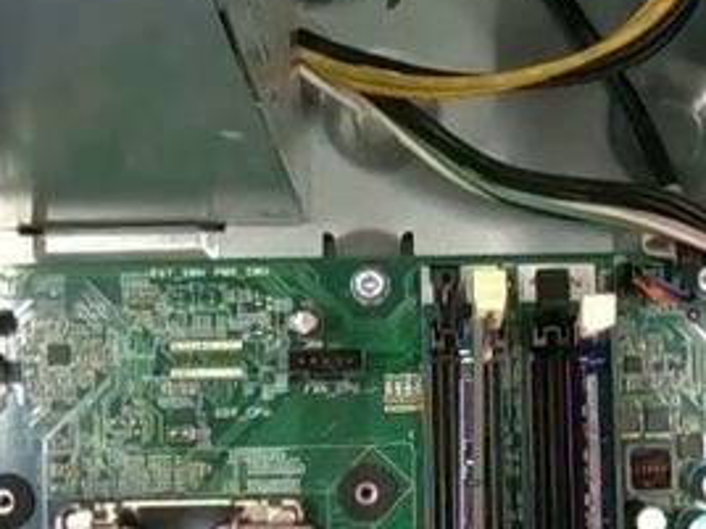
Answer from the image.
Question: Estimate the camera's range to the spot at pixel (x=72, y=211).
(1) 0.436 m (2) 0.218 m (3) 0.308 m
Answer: 2

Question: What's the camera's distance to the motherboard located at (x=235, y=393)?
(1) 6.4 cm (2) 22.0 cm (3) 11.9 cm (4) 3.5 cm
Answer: 2

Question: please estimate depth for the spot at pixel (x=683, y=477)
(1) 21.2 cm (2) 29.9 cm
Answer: 1

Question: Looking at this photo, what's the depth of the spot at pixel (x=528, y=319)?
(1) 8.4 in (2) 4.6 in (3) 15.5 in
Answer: 1

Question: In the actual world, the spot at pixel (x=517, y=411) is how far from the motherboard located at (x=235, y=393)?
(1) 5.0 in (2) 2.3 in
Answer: 2

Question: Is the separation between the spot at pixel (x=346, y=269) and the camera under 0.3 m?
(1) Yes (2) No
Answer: 1

